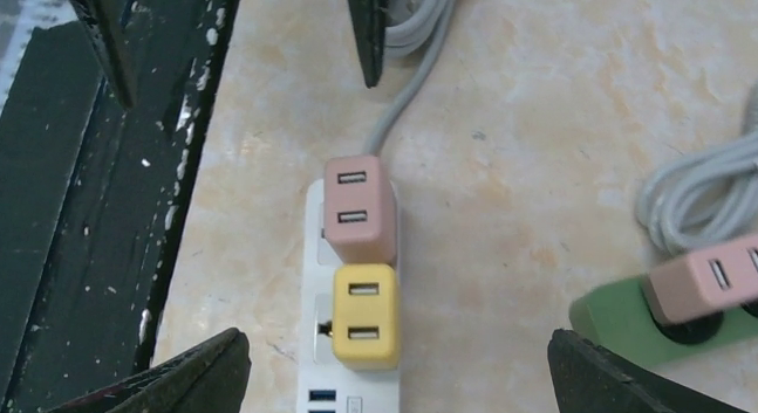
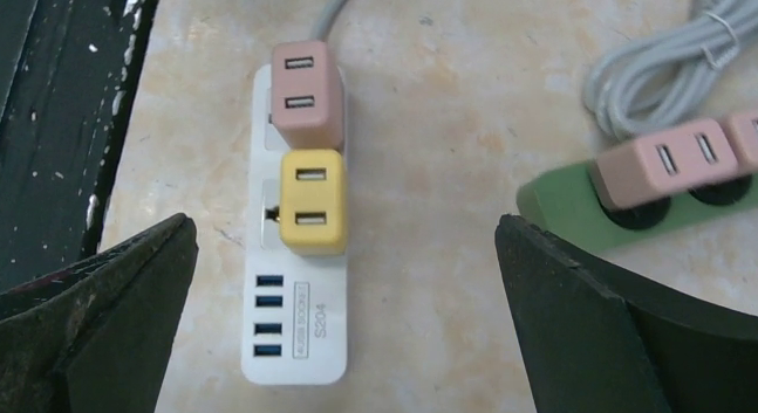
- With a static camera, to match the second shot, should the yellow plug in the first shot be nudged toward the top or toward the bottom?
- Toward the top
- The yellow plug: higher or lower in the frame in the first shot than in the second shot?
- Lower
